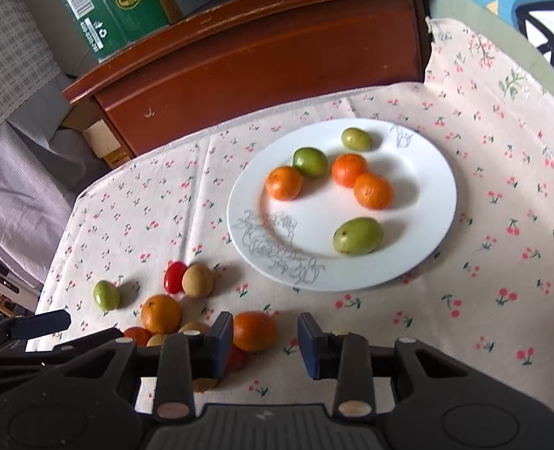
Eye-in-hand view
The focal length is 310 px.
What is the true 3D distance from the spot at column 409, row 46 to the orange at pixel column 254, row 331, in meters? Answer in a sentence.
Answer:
The orange at pixel column 254, row 331 lies at a distance from the spot at column 409, row 46 of about 0.380 m.
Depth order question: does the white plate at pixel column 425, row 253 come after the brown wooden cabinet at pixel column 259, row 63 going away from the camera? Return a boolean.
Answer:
false
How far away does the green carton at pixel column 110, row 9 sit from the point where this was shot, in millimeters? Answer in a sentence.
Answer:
From where the picture was taken, the green carton at pixel column 110, row 9 is about 252 mm away.
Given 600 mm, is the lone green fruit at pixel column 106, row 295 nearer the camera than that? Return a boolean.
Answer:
true
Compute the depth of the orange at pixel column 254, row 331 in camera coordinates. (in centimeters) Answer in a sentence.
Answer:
The orange at pixel column 254, row 331 lies at roughly 19.0 cm from the camera.
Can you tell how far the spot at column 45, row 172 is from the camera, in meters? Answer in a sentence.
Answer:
From the viewpoint of this photo, the spot at column 45, row 172 is 0.471 m away.
